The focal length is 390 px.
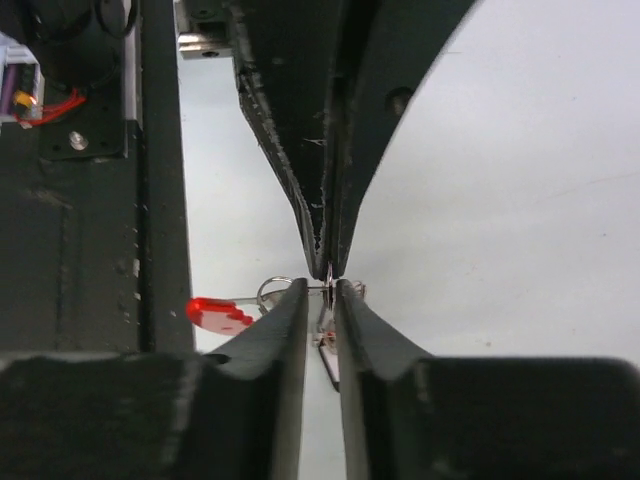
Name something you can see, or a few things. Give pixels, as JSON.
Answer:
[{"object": "keyring", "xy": [270, 290]}]

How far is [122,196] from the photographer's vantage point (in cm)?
34.6

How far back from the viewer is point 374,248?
35.8 cm

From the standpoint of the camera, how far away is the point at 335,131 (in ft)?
0.35

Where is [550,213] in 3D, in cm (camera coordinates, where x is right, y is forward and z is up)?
(23.5, 39.3, 2.4)

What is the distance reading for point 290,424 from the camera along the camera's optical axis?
0.08 m

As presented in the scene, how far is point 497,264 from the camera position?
36.6 centimetres

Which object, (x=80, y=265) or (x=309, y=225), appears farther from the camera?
(x=80, y=265)

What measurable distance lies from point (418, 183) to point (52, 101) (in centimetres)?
36.1

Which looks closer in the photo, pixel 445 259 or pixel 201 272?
pixel 201 272

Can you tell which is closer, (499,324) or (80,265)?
(80,265)

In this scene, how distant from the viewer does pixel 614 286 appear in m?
0.37

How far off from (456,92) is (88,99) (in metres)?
0.39

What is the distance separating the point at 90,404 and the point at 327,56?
0.247ft

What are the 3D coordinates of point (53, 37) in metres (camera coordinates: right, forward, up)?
(-0.211, 0.304, 0.157)

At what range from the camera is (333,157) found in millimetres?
111

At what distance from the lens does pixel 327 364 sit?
316 millimetres

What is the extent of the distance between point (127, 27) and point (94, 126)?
12.1 cm
